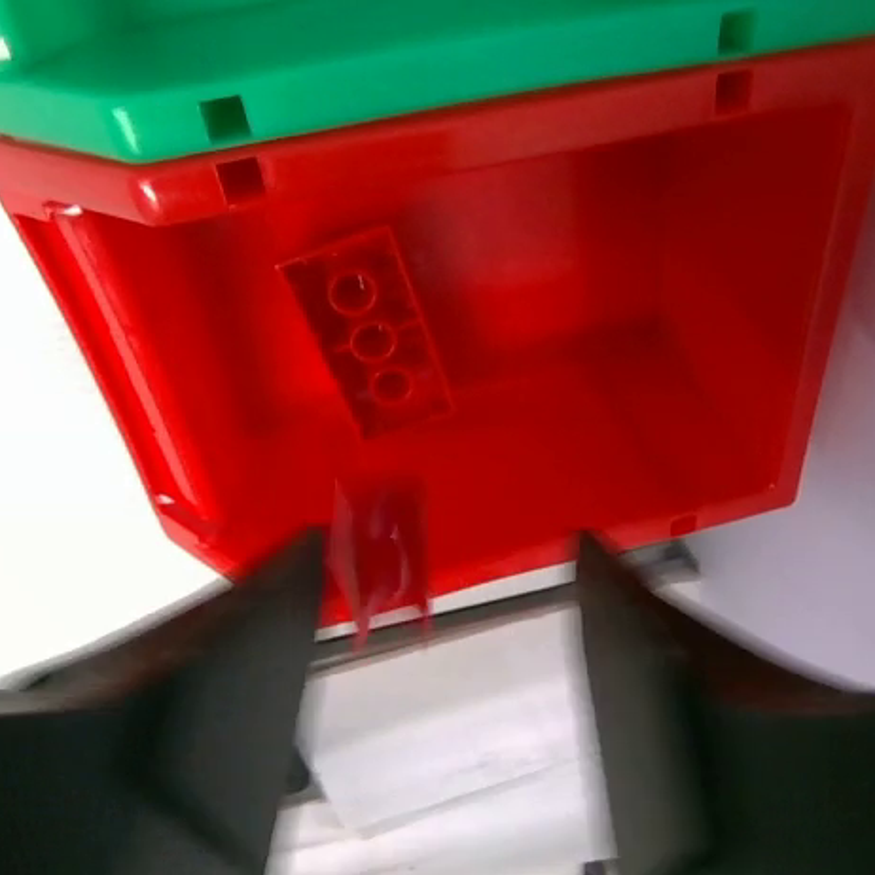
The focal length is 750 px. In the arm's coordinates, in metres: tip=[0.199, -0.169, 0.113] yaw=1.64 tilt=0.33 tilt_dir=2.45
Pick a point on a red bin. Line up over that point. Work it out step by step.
Red bin: at (648, 379)
Going straight down, the gripper lands at: (390, 345)
Gap right in the image ≈ 0.082 m
Gap up in the image ≈ -0.022 m
Image right, in the arm's axes = (cos(yaw), sin(yaw)) = (cos(1.64), sin(1.64)) = (-0.069, 0.998)
Image up, in the arm's axes = (-sin(yaw), cos(yaw)) = (-0.998, -0.069)
Move = gap right * image right + gap up * image up = 0.082 * (-0.069, 0.998) + (-0.022) * (-0.998, -0.069) = (0.016, 0.083) m
New position = tip + move = (0.199, -0.169) + (0.016, 0.083) = (0.215, -0.086) m
Distance to move = sqrt(0.016^2 + 0.083^2) = 0.085 m
Already lined up (within 0.02 m)? 0.085 >= 0.02, so no
